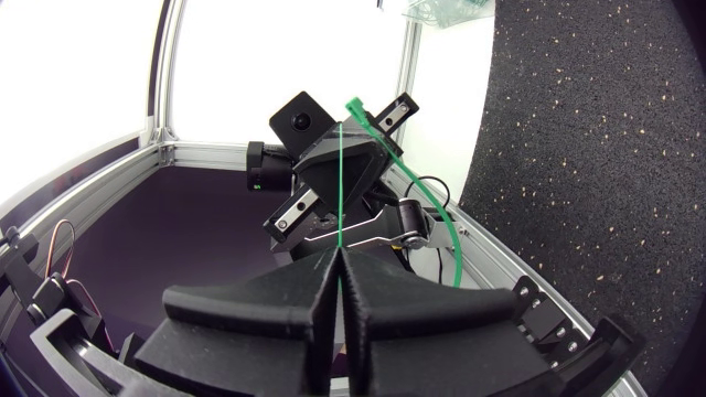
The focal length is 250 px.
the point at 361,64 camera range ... 27.9 inches
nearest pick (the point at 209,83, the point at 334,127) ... the point at 334,127
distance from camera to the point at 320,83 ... 27.9 inches
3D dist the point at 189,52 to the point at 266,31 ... 9.8 inches
